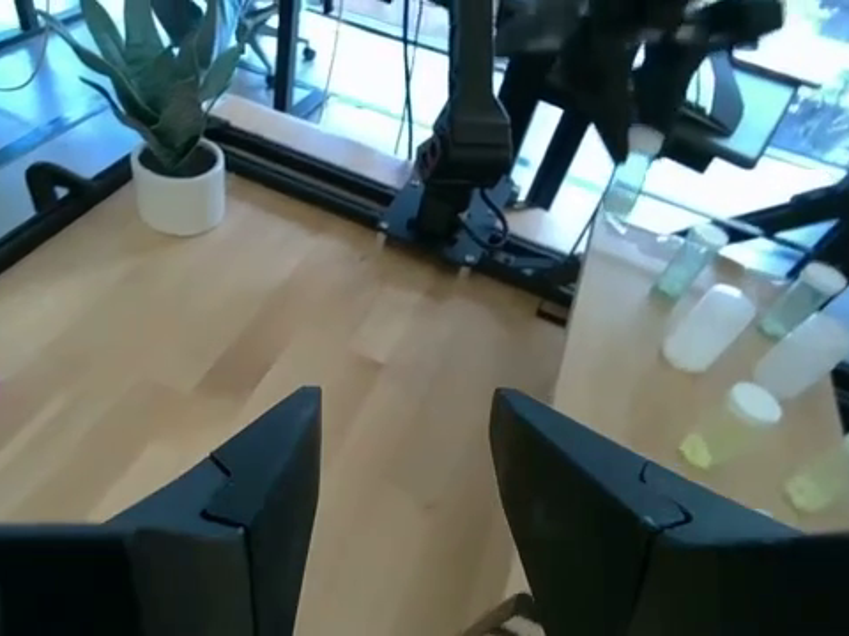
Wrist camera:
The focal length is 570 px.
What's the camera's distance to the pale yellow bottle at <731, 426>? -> 326 mm
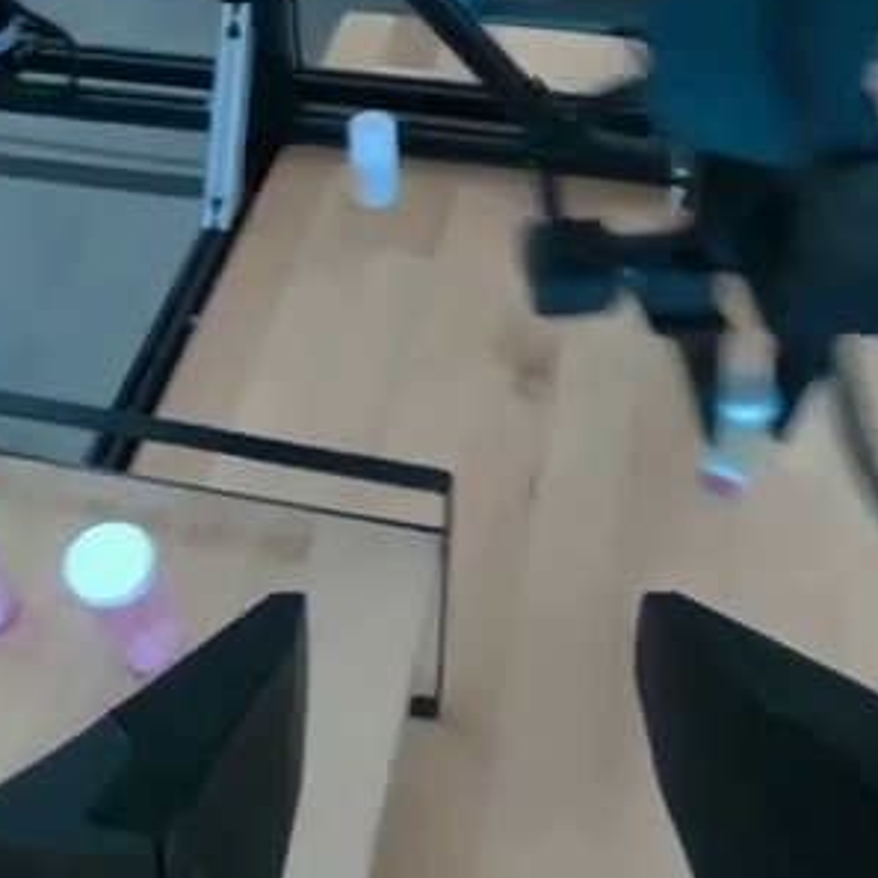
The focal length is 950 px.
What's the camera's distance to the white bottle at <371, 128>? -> 655 mm
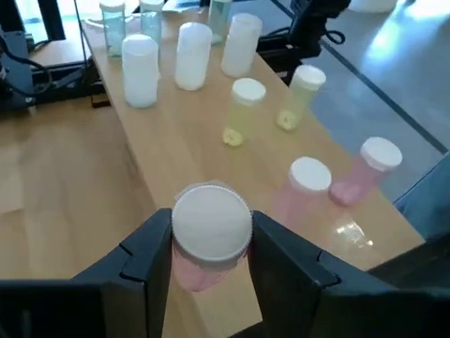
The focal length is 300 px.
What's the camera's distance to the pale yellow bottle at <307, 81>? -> 260 mm
